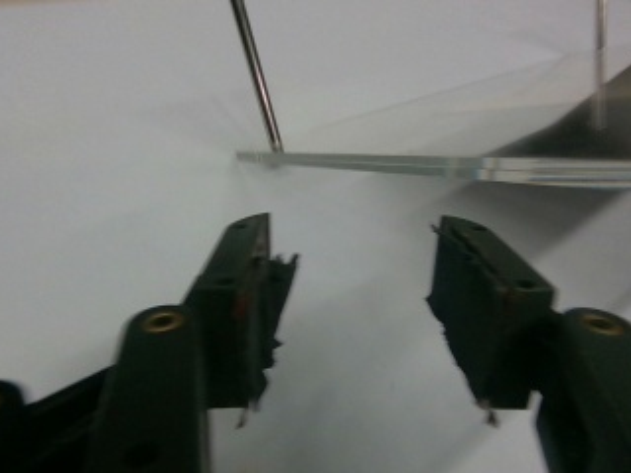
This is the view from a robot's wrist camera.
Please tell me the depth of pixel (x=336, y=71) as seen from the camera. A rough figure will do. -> It's about 11 inches away.
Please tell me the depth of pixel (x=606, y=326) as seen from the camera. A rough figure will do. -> It's about 3 inches away.
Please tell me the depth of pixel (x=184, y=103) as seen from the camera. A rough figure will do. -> It's about 9 inches away.
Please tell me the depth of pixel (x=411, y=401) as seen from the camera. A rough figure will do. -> It's about 6 inches away.
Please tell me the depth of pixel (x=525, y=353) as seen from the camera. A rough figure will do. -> It's about 3 inches away.
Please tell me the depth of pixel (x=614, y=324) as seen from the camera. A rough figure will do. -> It's about 3 inches away.
